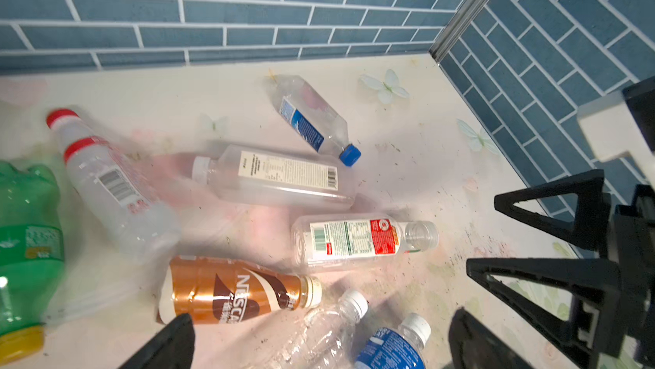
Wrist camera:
> From the camera's view, which side of the green bottle seen at [13, 243], right or left, is farther from the gripper?
left
> Looking at this photo's reflection in a mirror, which side of the picture is the green bottle seen at [13, 243] on, left or right?
right
> If an object sitting exactly at the photo's centre swapped places with the brown coffee bottle seen at [223, 290], which way would the brown coffee bottle seen at [223, 290] move, left or right?
right
> If the brown coffee bottle seen at [223, 290] were dragged vertically to the bottom of the photo, would the bottom-left quarter contain it?
yes
> Flicking between left and right images of a stereo camera here, which would appear to jump more: the white bottle seen at [313, 118] or the green bottle seen at [13, 243]?
the green bottle
